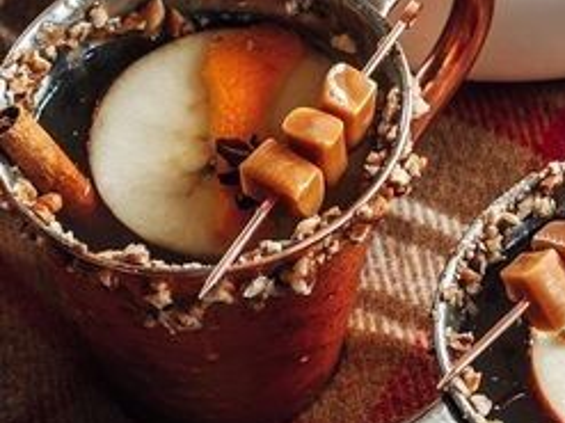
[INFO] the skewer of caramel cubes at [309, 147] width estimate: 1.6 centimetres
